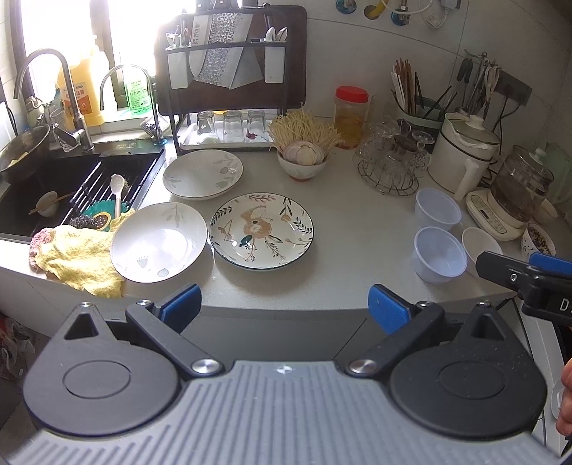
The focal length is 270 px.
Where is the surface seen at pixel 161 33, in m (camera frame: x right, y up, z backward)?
(-0.284, 0.437, -0.445)

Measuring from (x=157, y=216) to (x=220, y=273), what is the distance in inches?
7.12

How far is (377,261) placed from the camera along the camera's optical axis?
0.47 metres

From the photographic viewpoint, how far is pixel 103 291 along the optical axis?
37.2 cm

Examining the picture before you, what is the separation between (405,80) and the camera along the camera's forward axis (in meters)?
0.58

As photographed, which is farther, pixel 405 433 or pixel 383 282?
pixel 383 282

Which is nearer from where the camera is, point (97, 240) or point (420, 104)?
point (97, 240)

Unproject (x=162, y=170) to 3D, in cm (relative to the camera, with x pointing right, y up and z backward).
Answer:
(-31.2, 14.0, -62.3)

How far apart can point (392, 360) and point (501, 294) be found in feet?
1.88

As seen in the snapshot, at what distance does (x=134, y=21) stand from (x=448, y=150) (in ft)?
3.46

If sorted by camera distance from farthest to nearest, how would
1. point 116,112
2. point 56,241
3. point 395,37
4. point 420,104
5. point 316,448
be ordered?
point 116,112 > point 420,104 > point 395,37 > point 56,241 > point 316,448

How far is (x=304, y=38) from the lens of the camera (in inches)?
22.50

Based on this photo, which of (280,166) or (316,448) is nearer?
(316,448)

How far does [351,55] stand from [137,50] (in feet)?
2.33

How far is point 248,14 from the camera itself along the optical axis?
1.443 feet

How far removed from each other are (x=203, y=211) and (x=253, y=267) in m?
0.19

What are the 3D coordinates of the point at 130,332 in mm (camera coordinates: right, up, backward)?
(-57, -40, -81)

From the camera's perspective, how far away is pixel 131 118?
75.4 centimetres

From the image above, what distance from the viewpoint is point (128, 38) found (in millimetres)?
635

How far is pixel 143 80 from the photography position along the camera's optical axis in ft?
2.26

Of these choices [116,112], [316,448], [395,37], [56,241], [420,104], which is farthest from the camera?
[116,112]

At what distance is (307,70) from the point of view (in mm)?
665

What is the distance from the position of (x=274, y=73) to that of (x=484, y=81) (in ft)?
1.97
